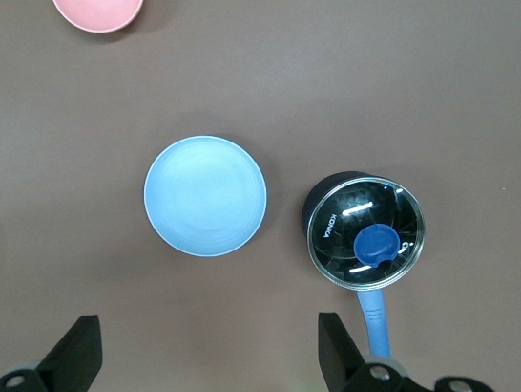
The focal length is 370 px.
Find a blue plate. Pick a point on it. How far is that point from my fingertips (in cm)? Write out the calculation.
Where the fingertips would meet: pixel (210, 320), depth ≈ 16.4 cm
Blue plate: pixel (205, 185), depth ≈ 61.6 cm
Ahead = object depth − fingertip depth = 61.6 − 16.4 = 45.2 cm
Right of the fingertips ≈ -3.7 cm
Down from the fingertips ≈ -6.1 cm
Straight-line distance = √(ahead² + right² + down²) = √(45.2² + (-3.7)² + (-6.1)²) = 45.8 cm
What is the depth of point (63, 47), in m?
0.583
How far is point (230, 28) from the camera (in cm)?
57.0
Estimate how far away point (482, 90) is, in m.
0.575
